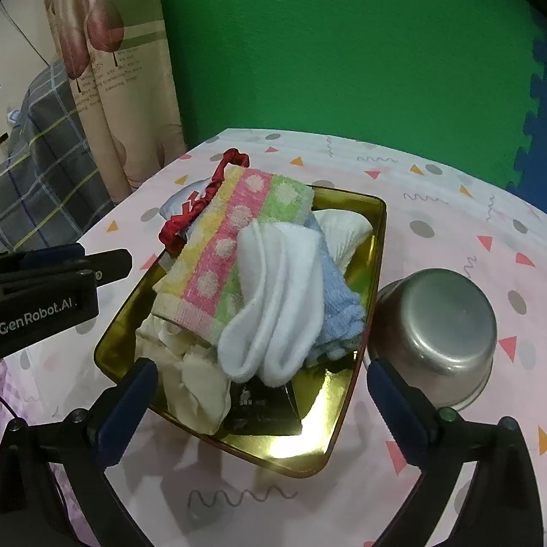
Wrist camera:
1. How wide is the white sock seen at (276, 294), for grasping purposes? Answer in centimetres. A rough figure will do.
4
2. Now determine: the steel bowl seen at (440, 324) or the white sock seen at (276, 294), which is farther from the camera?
steel bowl
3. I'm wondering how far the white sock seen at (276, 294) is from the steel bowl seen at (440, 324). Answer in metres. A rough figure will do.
0.12
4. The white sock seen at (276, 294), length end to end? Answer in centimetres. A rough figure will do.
8
